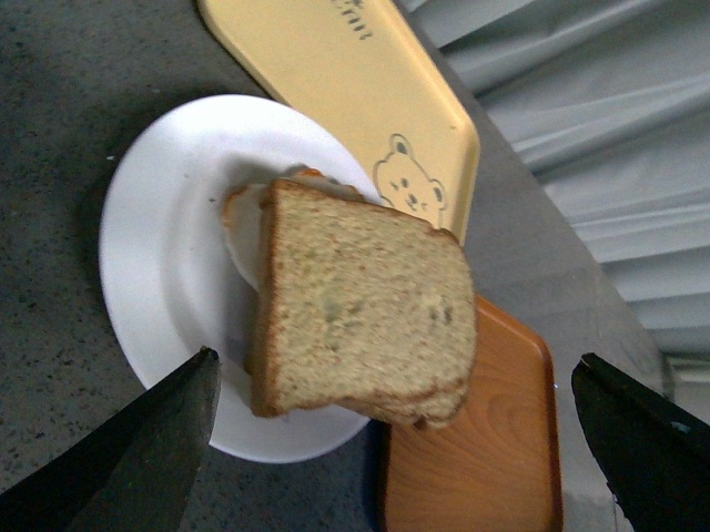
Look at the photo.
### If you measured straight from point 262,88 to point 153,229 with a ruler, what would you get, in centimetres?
Somewhere around 15.0cm.

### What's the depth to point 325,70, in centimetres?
35.5cm, roughly.

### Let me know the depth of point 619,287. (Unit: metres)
Depth: 0.898m.

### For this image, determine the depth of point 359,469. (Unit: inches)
11.2in from the camera.

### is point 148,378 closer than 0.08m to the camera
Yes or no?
No

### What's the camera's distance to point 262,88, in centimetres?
Estimated at 30.2cm.

